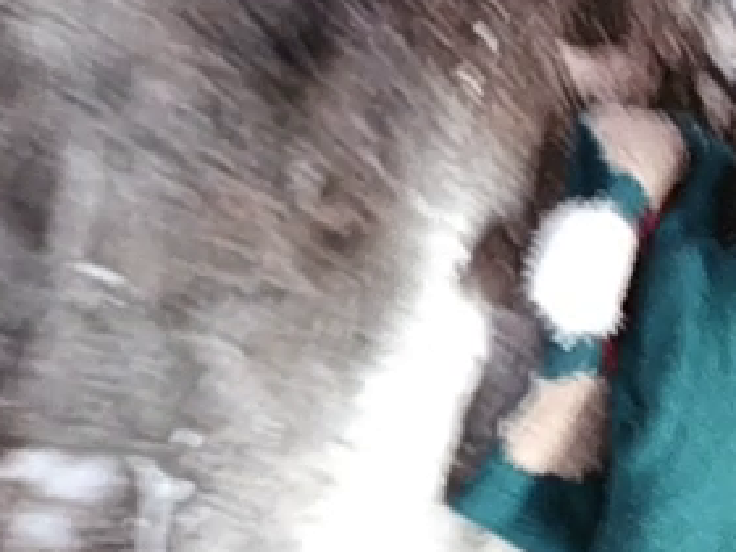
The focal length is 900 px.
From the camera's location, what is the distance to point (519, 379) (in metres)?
0.156

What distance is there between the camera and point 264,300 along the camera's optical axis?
0.140 metres

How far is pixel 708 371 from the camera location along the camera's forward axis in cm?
13.5

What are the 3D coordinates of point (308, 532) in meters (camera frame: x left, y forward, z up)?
(0.009, 0.142, -0.042)

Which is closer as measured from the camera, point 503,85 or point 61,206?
point 61,206

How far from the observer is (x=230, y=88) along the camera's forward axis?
0.138 metres

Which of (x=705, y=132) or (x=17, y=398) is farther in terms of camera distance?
(x=705, y=132)

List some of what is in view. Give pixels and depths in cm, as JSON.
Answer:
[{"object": "sock", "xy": [703, 390], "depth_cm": 13.4}]

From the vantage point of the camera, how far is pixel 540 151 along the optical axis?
0.517 feet

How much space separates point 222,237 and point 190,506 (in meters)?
0.042

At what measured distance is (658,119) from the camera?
6.26 inches

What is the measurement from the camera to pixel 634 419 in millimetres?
137

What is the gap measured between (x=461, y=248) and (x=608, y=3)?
0.057 metres

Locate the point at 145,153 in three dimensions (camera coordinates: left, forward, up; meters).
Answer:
(0.034, 0.134, 0.019)

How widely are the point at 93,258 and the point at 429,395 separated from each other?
0.059 meters

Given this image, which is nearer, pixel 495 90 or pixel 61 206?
pixel 61 206

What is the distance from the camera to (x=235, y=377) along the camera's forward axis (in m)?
0.138
